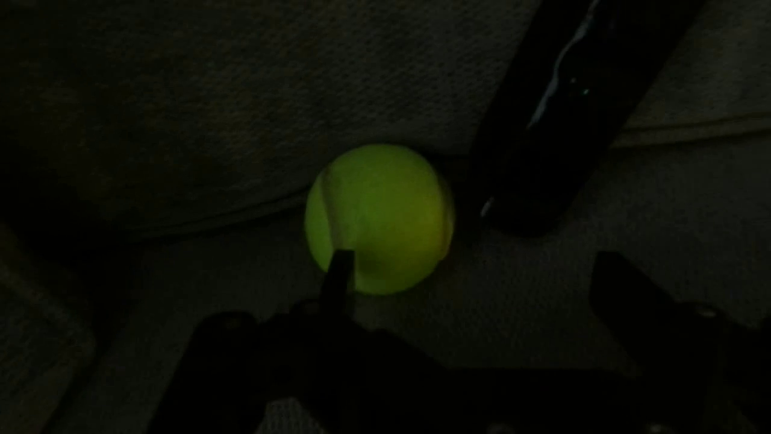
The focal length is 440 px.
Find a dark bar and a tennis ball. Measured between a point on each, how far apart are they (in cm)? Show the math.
Dark bar: at (578, 115), depth: about 15.4 cm
Tennis ball: at (386, 211), depth: about 16.1 cm
Gap across the image: about 7.5 cm
Depth gap = 16.1 - 15.4 = 0.7 cm
Distance = sqrt(gap across the image^2 + depth gap^2) = sqrt(7.5^2 + 0.7^2) = 7.5 cm
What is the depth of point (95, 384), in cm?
18.3
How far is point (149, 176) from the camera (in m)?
0.189
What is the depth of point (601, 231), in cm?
17.9
